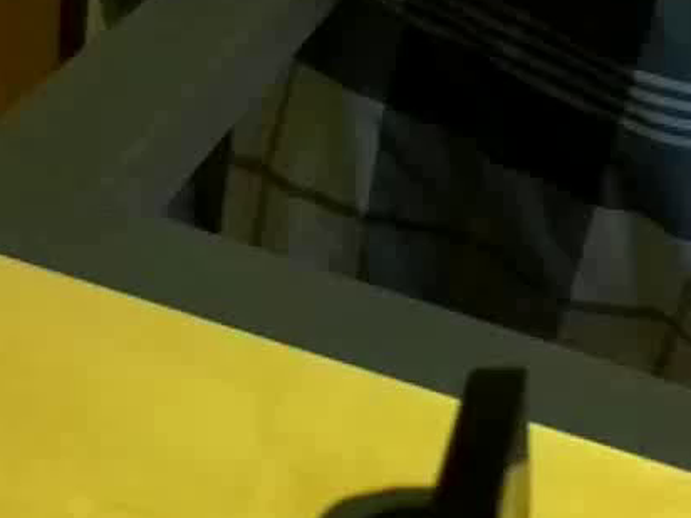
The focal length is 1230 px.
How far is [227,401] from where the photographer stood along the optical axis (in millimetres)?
283

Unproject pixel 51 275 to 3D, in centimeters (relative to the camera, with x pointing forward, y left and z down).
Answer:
(27.9, 6.0, 0.4)

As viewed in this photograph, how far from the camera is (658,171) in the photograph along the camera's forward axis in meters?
0.489

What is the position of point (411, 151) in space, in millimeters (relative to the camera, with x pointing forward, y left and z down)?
(543, -30, -47)

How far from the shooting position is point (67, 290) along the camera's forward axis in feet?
0.918

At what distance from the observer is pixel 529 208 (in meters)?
0.525

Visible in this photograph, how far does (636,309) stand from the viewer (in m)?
0.525

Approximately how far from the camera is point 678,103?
0.474 metres

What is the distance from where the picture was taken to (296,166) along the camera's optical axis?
55.4cm

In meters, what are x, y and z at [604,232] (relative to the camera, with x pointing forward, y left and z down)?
(0.511, -0.109, -0.012)

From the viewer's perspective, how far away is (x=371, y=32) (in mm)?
521

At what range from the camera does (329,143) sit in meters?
0.548
